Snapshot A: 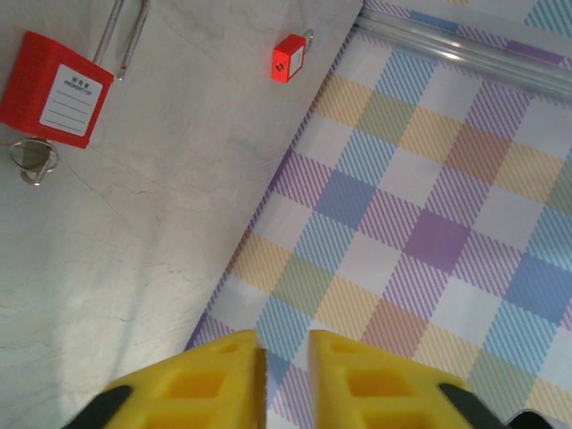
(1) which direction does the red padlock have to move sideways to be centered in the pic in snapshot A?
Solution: Right
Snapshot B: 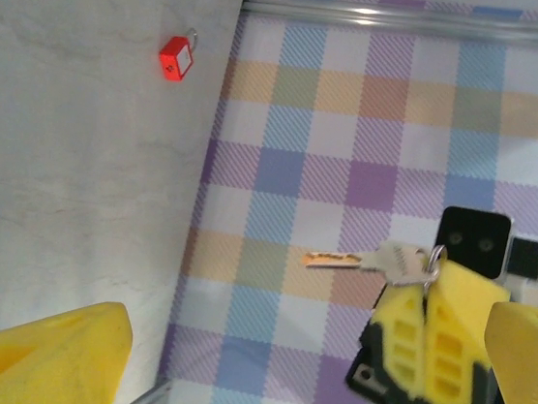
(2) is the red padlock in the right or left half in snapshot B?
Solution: Left
